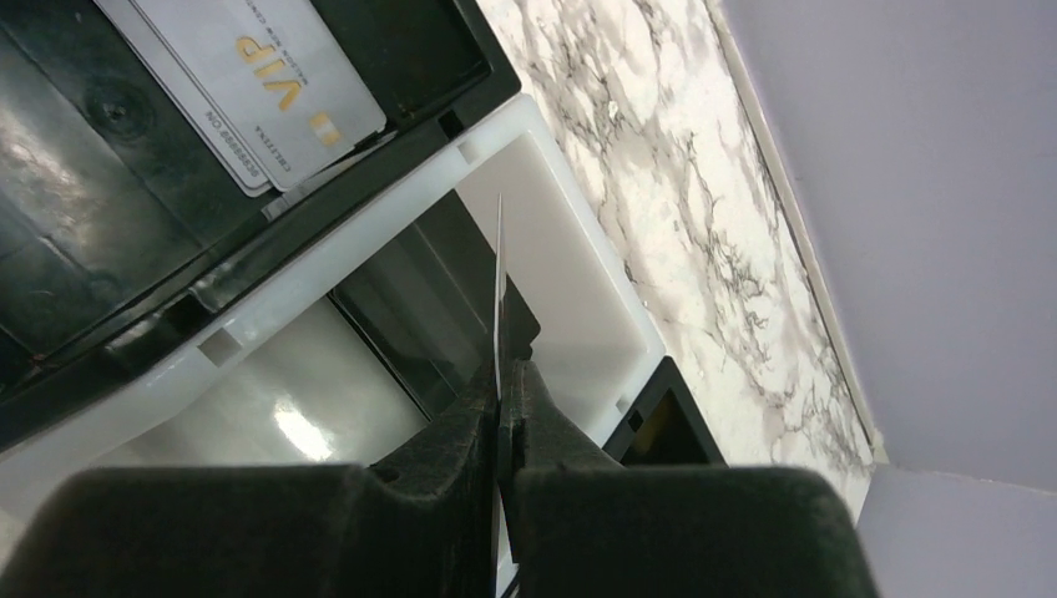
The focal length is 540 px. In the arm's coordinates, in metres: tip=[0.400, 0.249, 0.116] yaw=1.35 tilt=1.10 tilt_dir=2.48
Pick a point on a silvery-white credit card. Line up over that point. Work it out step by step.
Silvery-white credit card: pixel (262, 56)
Where the gripper would land: (362, 358)
Error right in the image: about -0.044 m
Error up in the image: about 0.110 m
Image right, in the arm's axes = (cos(yaw), sin(yaw)) = (cos(1.35), sin(1.35)) = (0.219, 0.976)
Image up, in the arm's axes = (-sin(yaw), cos(yaw)) = (-0.976, 0.219)
Move = error right * image right + error up * image up = -0.044 * (0.219, 0.976) + 0.110 * (-0.976, 0.219) = (-0.117, -0.019) m
Target = tip + move = (0.400, 0.249) + (-0.117, -0.019) = (0.283, 0.230) m
Distance to move = sqrt((-0.117)^2 + (-0.019)^2) = 0.119 m
Already lined up (within 0.02 m)? 0.119 >= 0.02, so no
